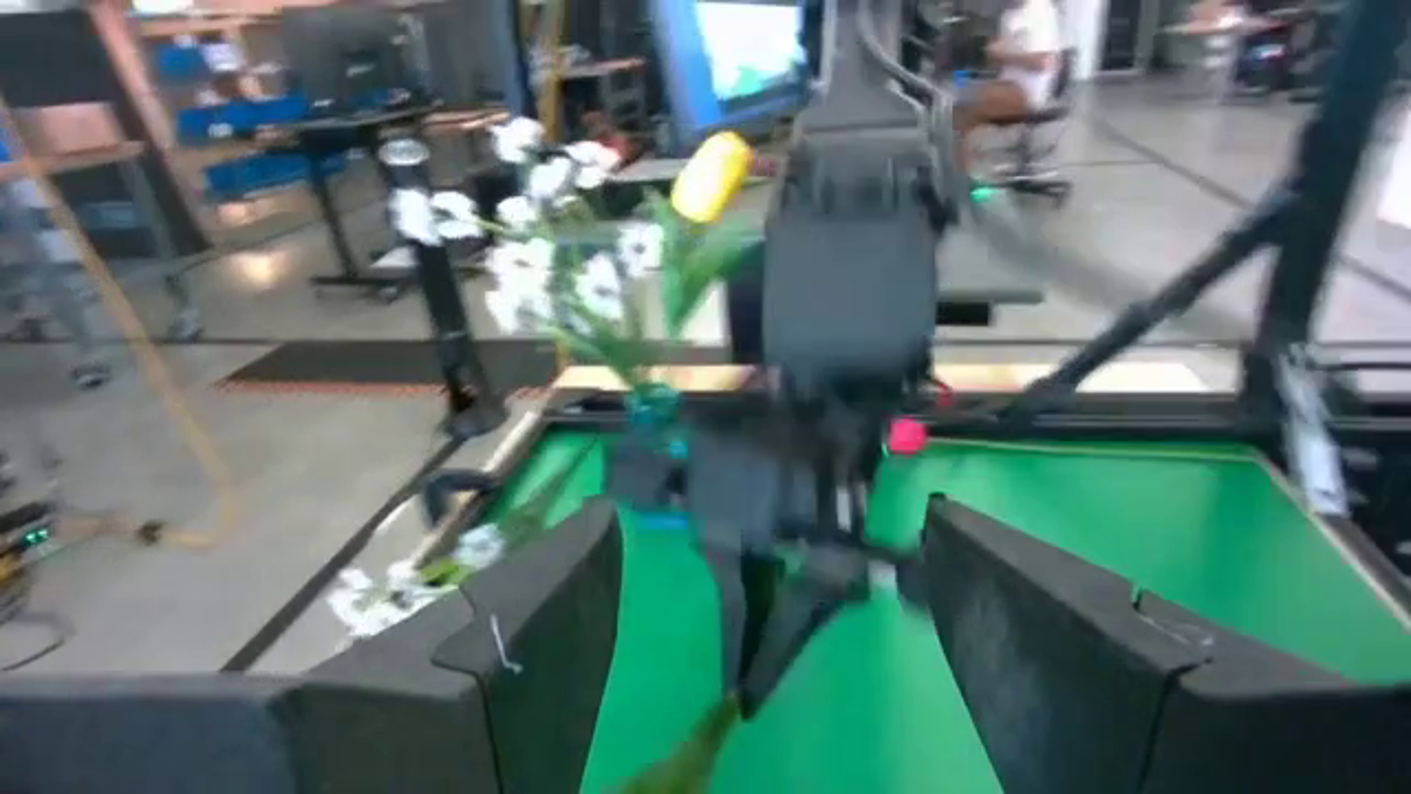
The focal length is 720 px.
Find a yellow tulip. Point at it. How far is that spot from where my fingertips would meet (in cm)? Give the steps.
Where the fingertips would meet: at (777, 528), depth ≈ 11.0 cm
Yellow tulip: at (713, 175), depth ≈ 47.9 cm
Ahead = object depth - fingertip depth = 47.9 - 11.0 = 36.9 cm
Right of the fingertips ≈ -0.9 cm
Down from the fingertips ≈ -17.2 cm
Straight-line distance = √(ahead² + right² + down²) = √(36.9² + (-0.9)² + (-17.2)²) = 40.7 cm
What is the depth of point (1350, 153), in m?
0.549
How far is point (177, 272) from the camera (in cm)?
373.0
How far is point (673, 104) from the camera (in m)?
0.932
